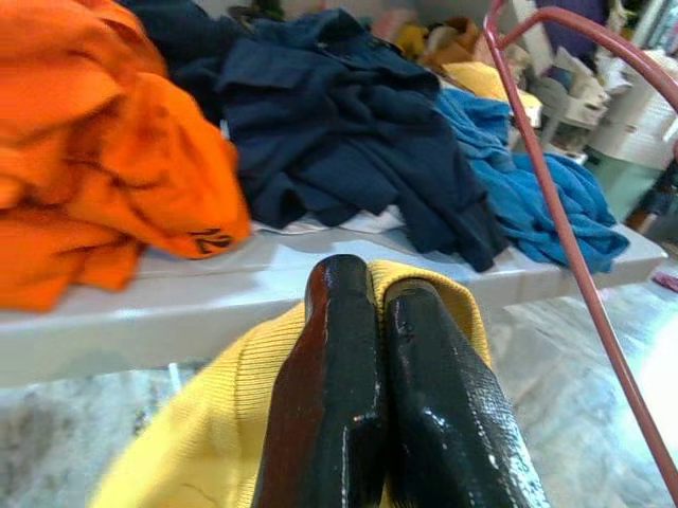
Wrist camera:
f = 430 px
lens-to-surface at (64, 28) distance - 8.5 inches
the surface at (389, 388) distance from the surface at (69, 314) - 7.9 inches
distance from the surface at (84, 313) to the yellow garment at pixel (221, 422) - 5.6 inches
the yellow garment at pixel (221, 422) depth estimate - 4.3 inches
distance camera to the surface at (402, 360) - 2.5 inches
